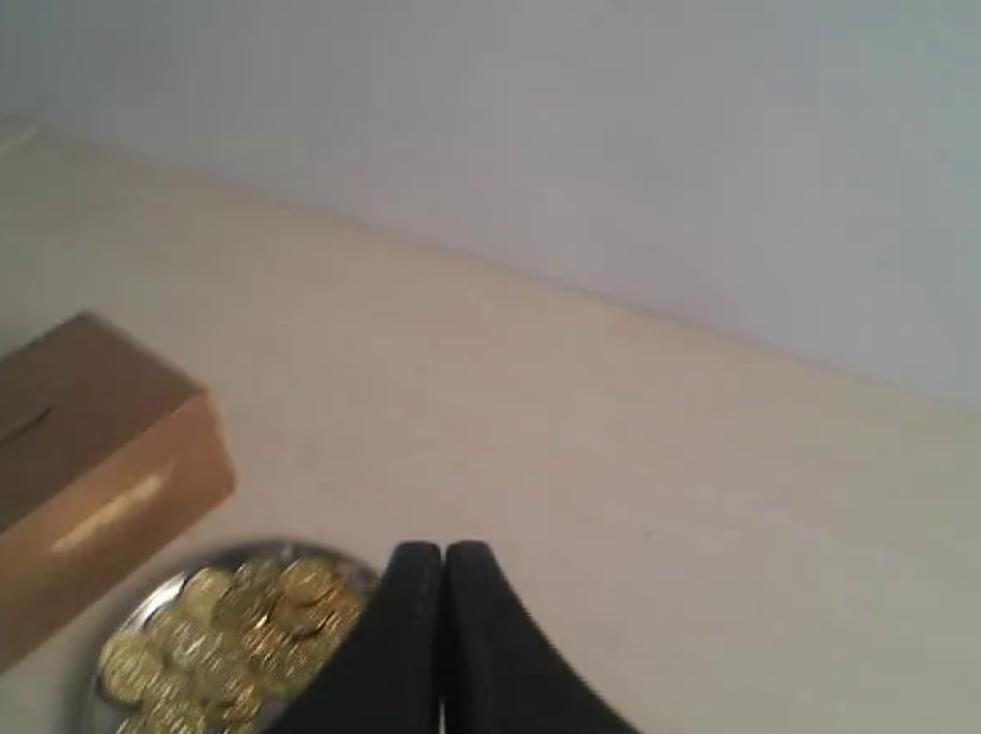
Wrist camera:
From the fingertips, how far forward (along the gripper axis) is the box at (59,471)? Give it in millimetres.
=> Roughly 352 mm
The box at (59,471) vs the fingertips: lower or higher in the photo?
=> Higher
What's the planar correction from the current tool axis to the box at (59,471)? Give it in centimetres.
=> 22.4 cm to the left, 15.6 cm down
